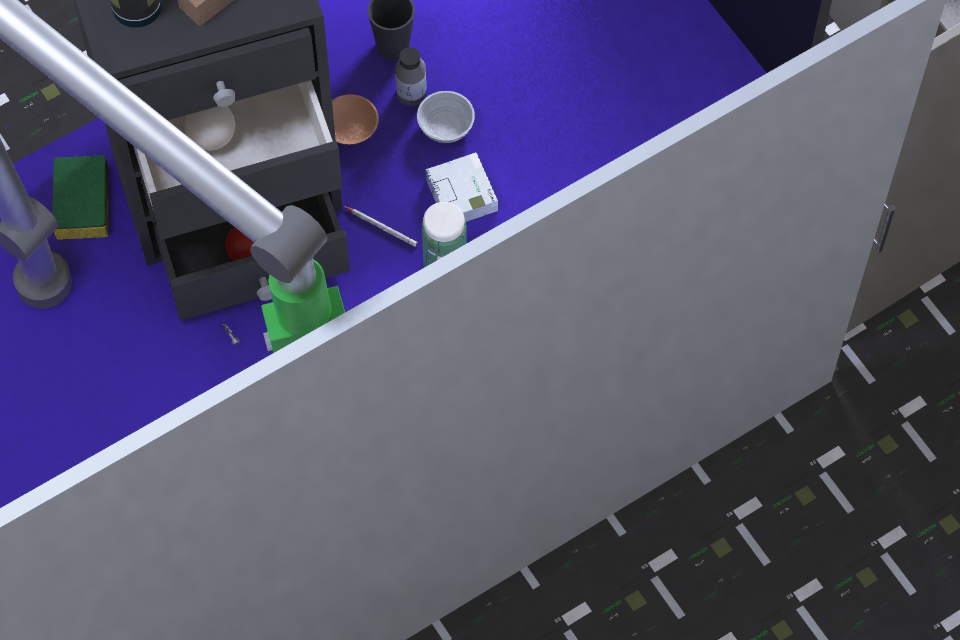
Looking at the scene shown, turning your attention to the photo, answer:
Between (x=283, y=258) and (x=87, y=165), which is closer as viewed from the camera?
(x=283, y=258)

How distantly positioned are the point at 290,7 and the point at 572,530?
46.76 inches

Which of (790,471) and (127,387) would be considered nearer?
(127,387)

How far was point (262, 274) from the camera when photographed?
349.1 centimetres

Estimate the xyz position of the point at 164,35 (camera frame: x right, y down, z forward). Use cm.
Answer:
(-39.1, -35.3, 316.0)

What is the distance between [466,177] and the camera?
3616 millimetres

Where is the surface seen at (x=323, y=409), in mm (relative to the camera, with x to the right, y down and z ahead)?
(-189, 108, 3082)

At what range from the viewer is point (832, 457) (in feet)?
13.57

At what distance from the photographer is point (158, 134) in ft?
9.31

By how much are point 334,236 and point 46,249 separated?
1.284 ft

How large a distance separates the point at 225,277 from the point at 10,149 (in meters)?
1.06

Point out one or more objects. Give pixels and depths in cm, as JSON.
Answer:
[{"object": "bowl", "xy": [353, 119], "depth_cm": 368.8}, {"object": "pen", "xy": [382, 226], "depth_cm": 360.8}]

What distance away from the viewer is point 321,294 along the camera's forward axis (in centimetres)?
292.4

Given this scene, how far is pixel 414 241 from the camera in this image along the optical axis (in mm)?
3598

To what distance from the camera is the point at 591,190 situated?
3017 mm

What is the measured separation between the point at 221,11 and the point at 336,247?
1.457 feet

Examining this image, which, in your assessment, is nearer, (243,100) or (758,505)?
(243,100)

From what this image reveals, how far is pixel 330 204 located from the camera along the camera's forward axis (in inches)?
138.44
